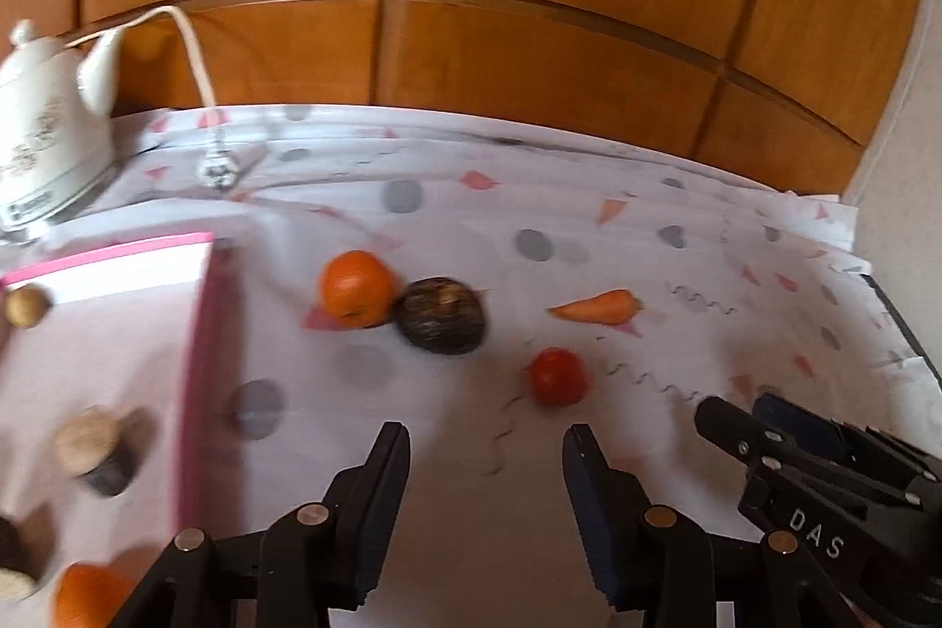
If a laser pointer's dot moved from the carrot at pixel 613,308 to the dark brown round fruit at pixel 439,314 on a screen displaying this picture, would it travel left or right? left
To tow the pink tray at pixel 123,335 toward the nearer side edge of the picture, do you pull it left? yes
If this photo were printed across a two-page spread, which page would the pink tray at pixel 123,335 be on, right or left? left
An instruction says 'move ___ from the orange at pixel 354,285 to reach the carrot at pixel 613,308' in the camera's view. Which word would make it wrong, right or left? left
